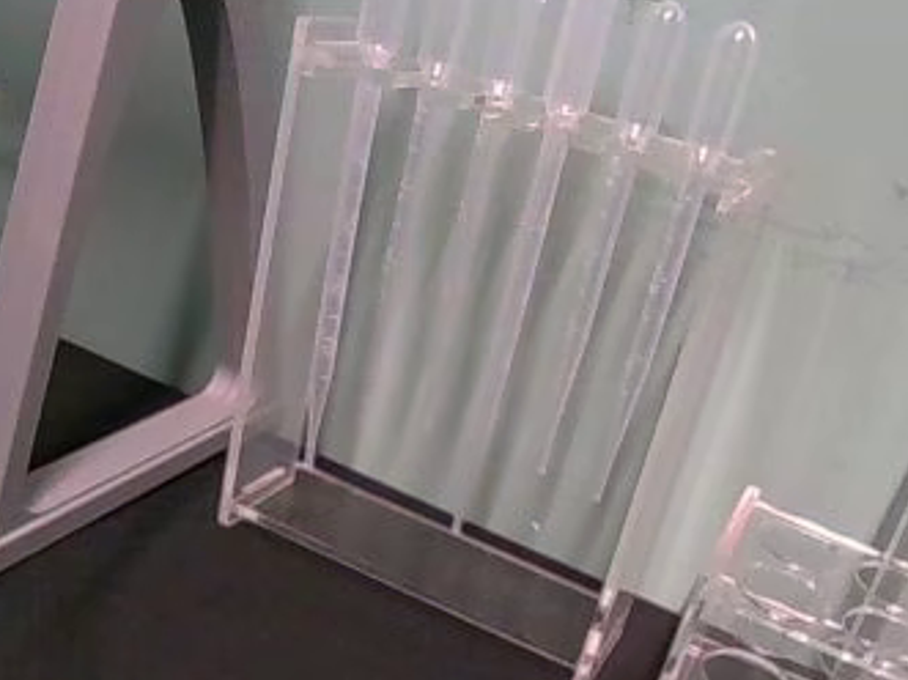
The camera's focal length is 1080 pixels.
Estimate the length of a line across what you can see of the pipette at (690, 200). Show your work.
Real size ≈ 17.8 cm
Opposite edges: (608, 489), (742, 22)
Size in pixels = sqrt((742 - 608)^2 + (489 - 22)^2) = 486 px
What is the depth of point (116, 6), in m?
0.310
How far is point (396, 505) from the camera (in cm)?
44.5
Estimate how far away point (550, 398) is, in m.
0.420
